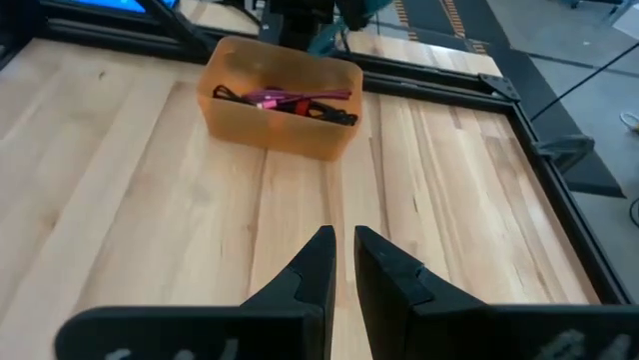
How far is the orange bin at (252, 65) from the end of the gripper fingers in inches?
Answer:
about 15.4 inches
